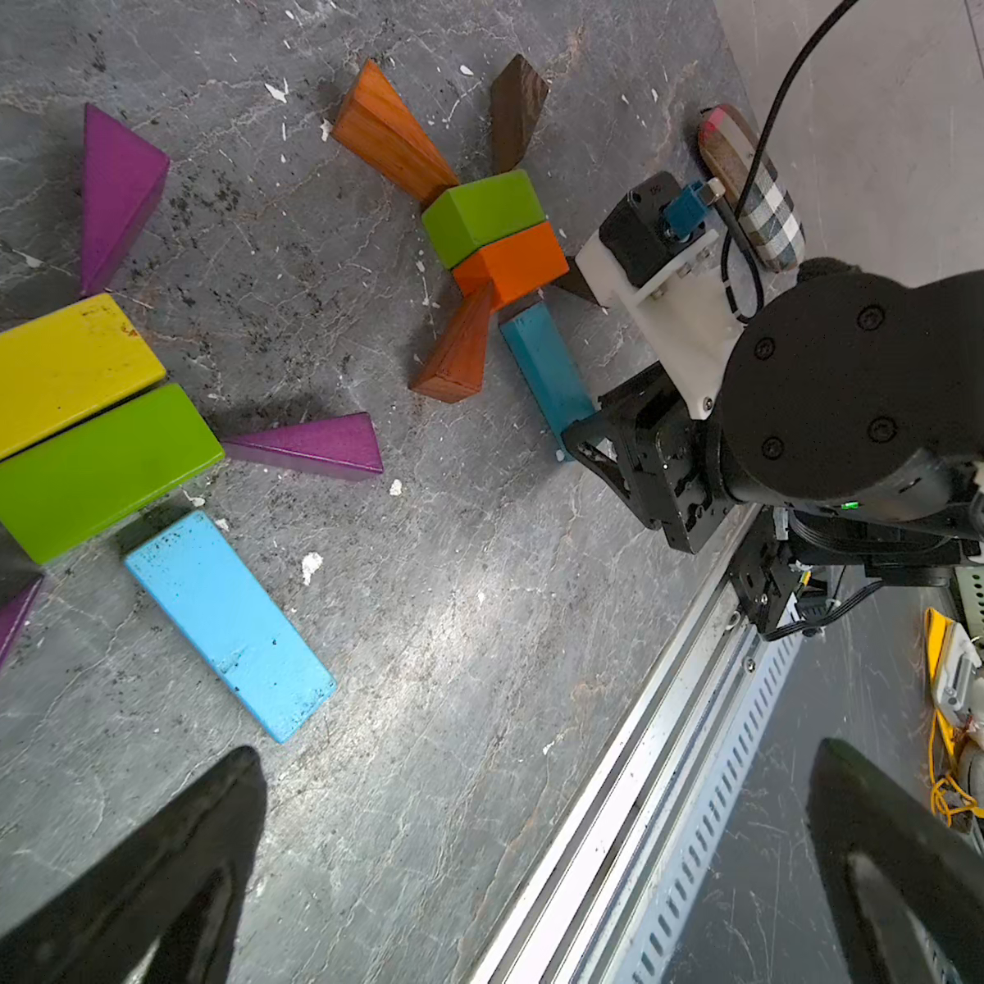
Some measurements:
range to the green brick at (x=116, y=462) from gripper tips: 7 in
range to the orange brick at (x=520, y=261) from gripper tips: 10 in
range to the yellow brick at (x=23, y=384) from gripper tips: 7 in
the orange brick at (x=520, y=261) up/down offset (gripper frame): up 2 in
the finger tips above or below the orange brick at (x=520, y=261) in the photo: below
